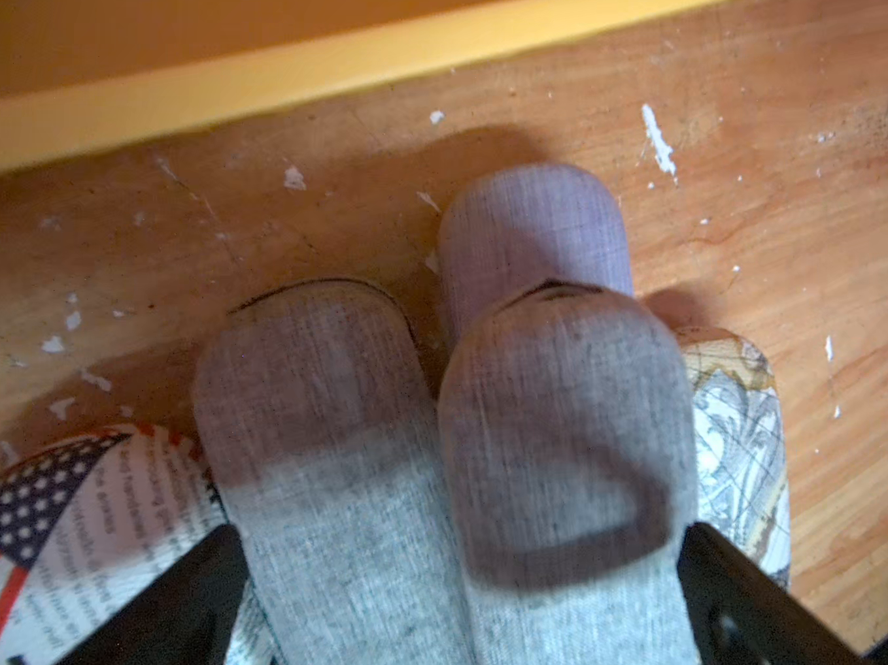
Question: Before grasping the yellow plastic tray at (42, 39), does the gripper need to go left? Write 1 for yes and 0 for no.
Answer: 1

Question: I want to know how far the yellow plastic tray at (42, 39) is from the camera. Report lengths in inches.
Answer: Around 4.4 inches.

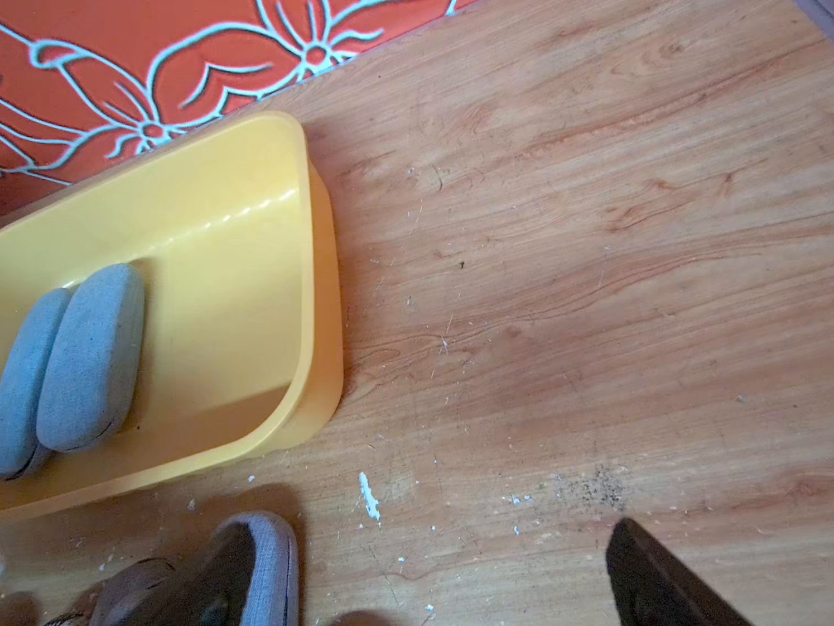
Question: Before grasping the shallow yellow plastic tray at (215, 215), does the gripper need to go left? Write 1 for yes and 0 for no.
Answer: 1

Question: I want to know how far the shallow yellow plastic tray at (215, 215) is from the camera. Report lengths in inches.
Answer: Around 14.2 inches.

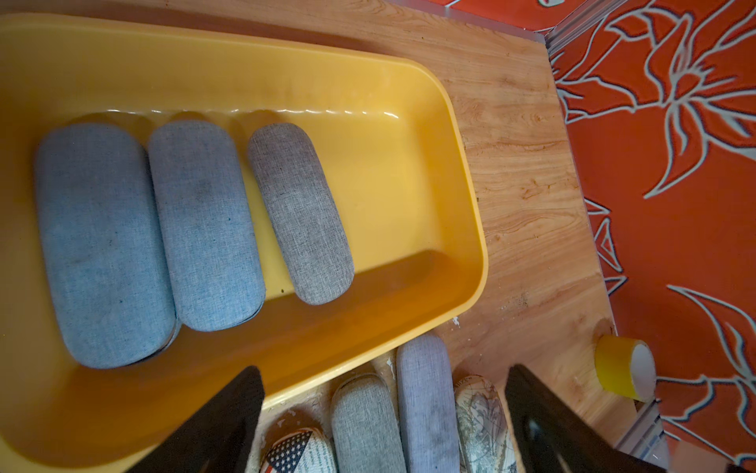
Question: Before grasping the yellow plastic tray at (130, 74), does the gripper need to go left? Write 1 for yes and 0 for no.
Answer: 1

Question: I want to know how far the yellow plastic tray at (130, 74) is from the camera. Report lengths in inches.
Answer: Around 7.5 inches.

